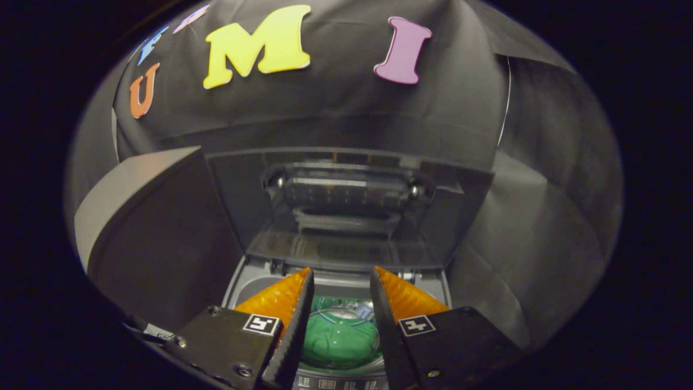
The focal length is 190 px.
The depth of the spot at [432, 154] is 20.7in.
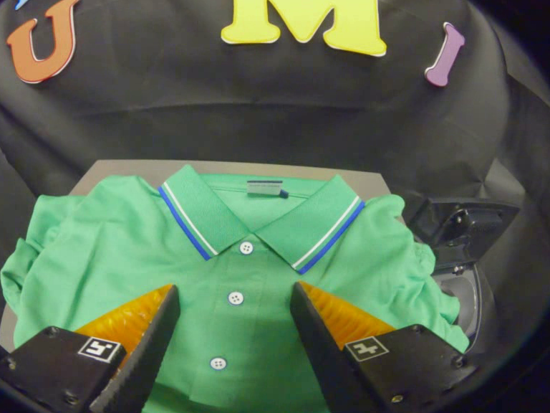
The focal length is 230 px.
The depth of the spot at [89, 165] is 20.8in.
